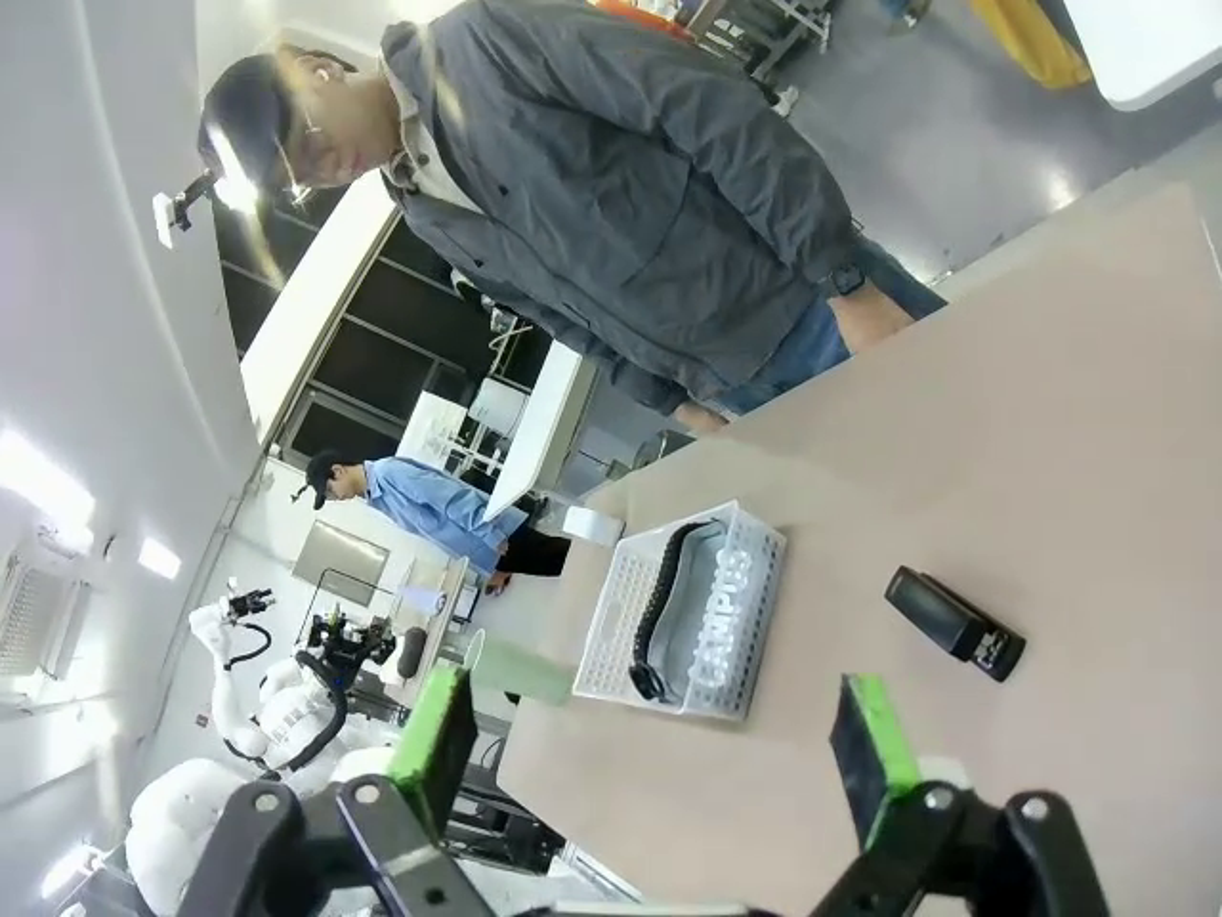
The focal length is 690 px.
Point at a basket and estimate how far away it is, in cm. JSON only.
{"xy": [728, 654], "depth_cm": 63.5}
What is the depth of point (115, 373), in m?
2.441
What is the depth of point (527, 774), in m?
1.059
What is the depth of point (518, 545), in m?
2.587
